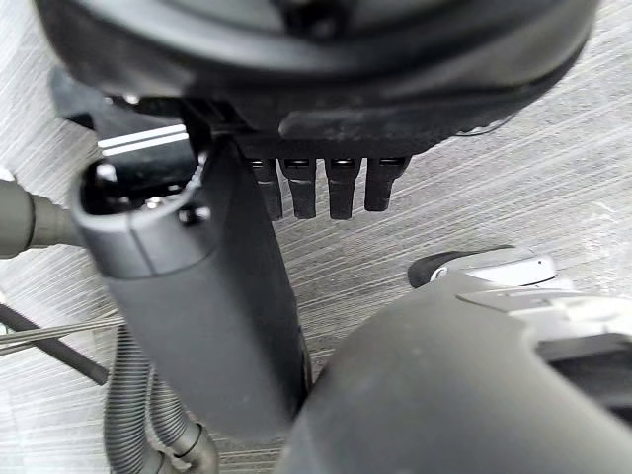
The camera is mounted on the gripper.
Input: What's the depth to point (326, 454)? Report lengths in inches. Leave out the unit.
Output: 2.6
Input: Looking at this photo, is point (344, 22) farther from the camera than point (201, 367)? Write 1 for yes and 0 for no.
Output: 0
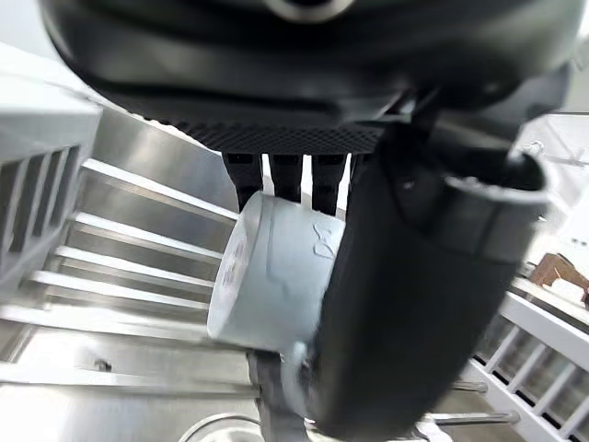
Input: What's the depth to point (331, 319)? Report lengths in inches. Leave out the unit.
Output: 2.5
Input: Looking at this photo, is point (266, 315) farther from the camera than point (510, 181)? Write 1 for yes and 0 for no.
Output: 1
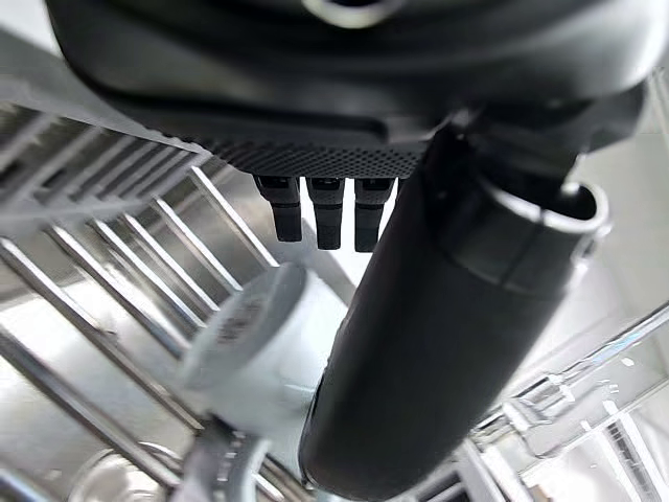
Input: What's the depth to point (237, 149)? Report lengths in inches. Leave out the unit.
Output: 2.8
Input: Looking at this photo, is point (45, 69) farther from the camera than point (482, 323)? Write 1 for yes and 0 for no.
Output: 1
